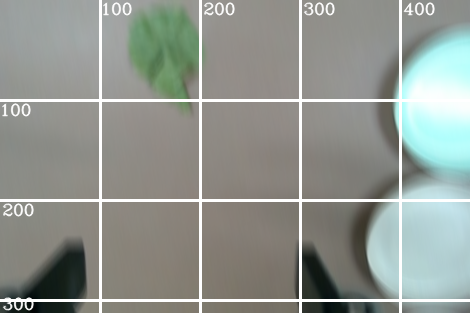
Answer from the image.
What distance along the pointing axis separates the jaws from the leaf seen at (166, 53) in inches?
14.2 in.

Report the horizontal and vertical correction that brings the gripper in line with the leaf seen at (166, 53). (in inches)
Left: 2.3 in, then up: 5.5 in.

